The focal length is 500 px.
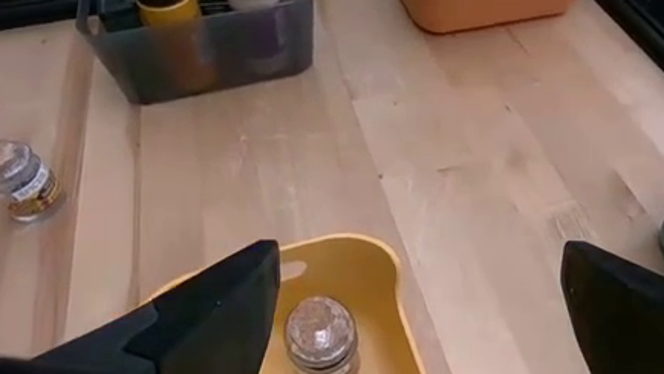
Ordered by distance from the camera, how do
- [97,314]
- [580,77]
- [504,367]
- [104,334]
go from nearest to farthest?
[104,334]
[504,367]
[97,314]
[580,77]

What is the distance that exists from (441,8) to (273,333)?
1.101 ft

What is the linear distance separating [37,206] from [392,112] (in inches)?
11.42

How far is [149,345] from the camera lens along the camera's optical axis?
0.212 ft

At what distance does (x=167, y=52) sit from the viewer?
42.6 cm

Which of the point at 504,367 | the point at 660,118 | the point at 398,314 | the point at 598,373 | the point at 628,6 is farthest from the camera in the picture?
the point at 628,6

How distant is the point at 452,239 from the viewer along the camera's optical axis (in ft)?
1.18

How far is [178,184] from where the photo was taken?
0.41m

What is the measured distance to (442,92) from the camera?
0.45 metres

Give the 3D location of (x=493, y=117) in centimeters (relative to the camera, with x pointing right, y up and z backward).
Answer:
(14.4, 6.2, -43.0)

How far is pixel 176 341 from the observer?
0.07 m

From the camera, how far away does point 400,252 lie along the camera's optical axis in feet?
1.17

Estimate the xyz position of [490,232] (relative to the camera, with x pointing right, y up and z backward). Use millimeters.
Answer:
(118, -33, -361)

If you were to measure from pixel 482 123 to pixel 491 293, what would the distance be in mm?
160

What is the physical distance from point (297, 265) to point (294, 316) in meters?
0.03

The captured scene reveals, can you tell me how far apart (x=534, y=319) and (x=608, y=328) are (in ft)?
0.84

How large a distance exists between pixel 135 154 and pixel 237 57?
121 mm

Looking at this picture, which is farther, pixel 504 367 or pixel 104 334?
pixel 504 367

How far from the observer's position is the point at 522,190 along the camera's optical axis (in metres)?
0.38

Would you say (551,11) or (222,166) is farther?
(551,11)

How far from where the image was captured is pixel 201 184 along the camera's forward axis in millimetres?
407

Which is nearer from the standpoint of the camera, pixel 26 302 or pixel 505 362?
pixel 505 362

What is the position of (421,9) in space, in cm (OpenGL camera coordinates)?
(9.0, 17.6, -48.5)
